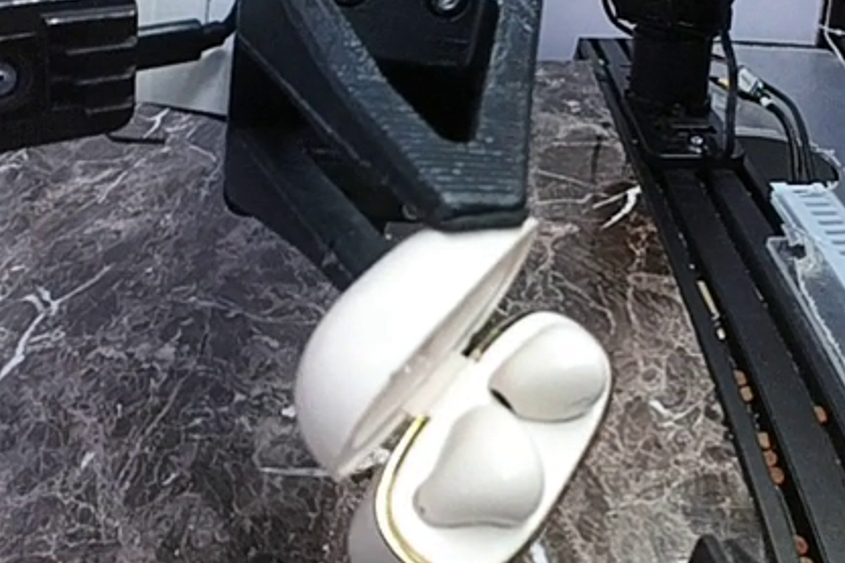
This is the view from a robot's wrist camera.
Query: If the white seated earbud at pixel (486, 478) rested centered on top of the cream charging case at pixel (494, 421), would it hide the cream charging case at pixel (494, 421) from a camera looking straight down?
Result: No.
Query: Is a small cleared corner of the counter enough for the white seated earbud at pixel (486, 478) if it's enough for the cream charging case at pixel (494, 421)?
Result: Yes.
